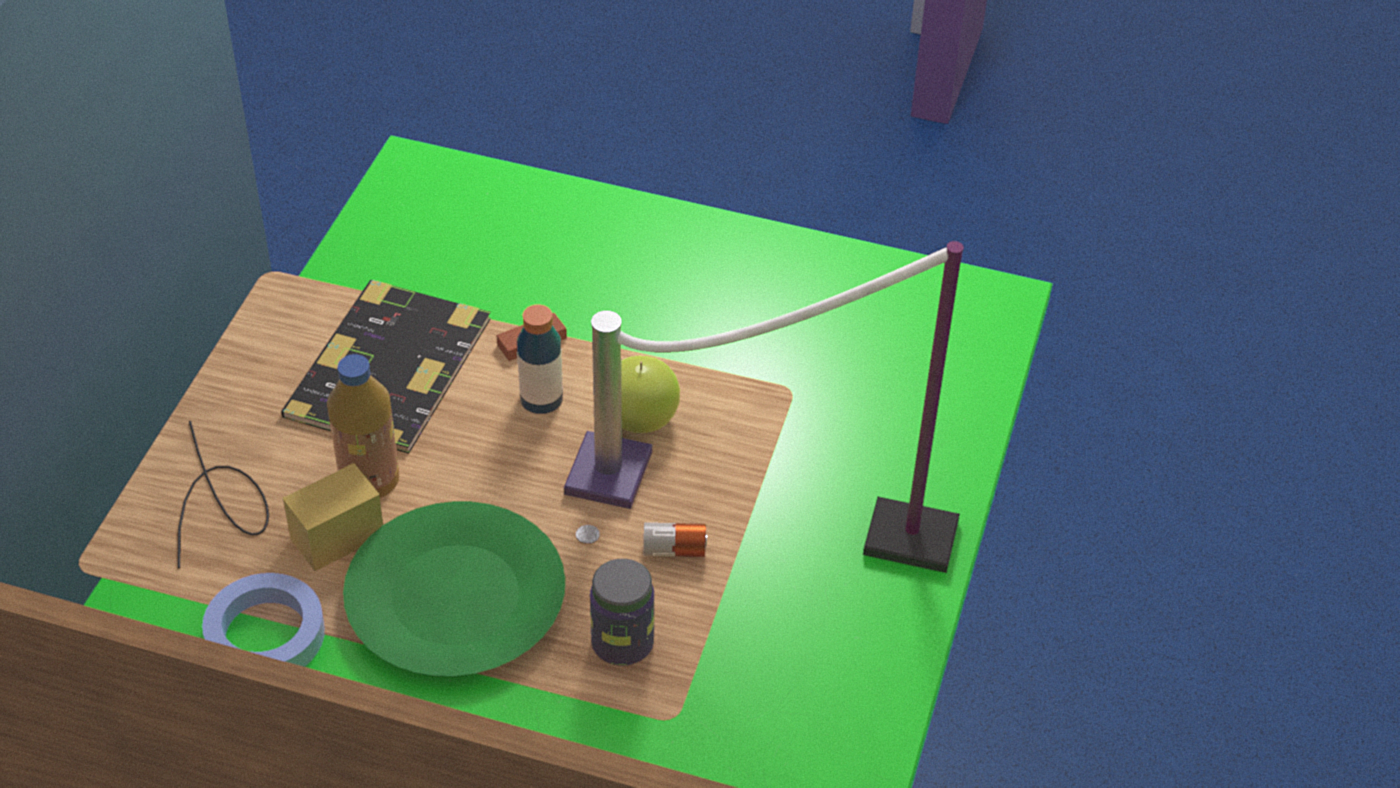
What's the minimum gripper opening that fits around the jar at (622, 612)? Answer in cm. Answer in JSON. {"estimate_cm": 6}
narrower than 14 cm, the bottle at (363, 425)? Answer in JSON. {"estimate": true}
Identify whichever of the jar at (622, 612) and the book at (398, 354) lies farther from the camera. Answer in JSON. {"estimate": "book"}
